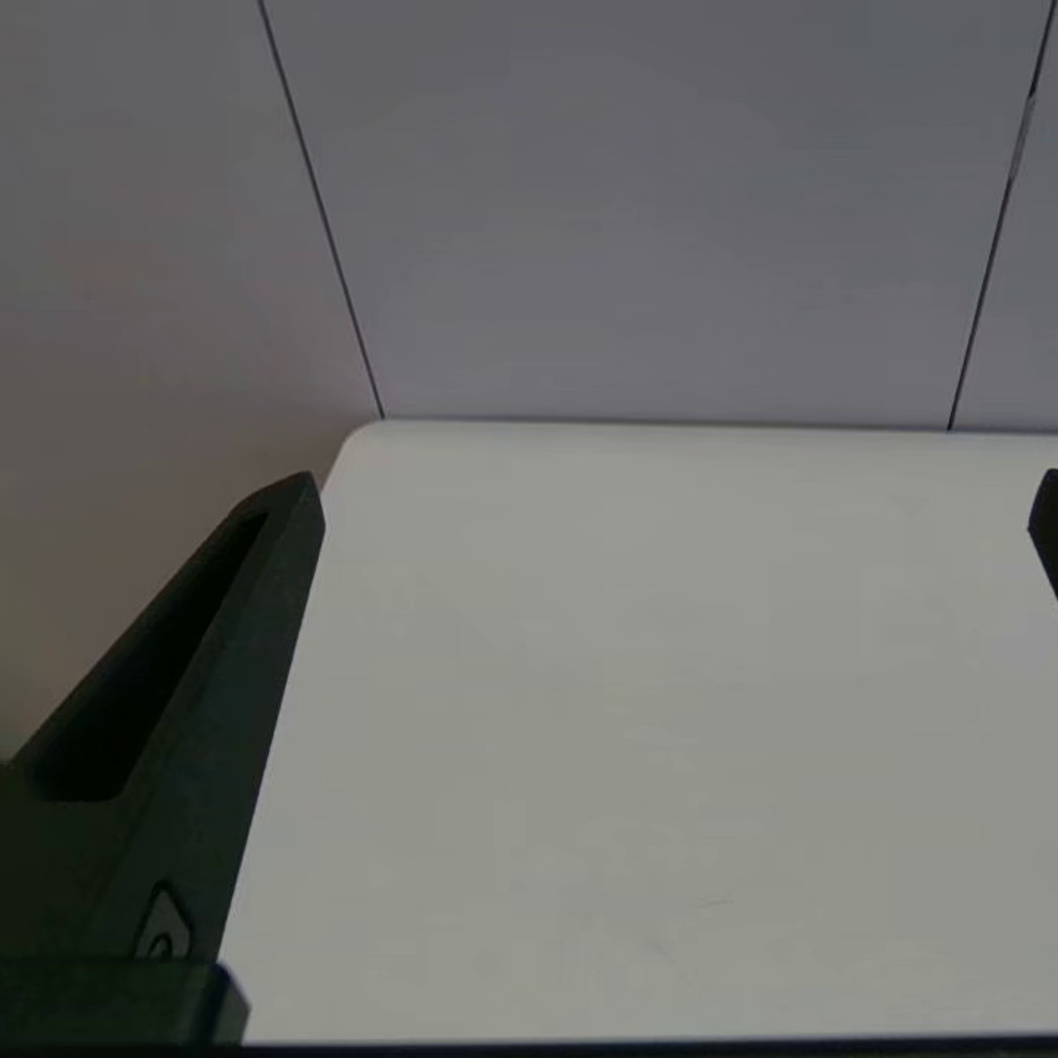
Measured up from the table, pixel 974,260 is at 13.0 cm.
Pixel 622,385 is 3.4 cm above the table.
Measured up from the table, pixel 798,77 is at 23.8 cm.
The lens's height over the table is 43.2 cm.
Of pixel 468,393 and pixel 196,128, pixel 468,393 is lower.
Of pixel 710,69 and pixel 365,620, pixel 710,69 is higher.
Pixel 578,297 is 10.4 cm above the table.
